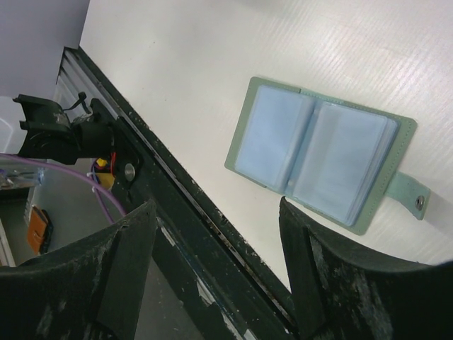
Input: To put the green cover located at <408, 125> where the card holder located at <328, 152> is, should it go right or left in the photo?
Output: Left.
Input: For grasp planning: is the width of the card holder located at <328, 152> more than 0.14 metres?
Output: Nope.
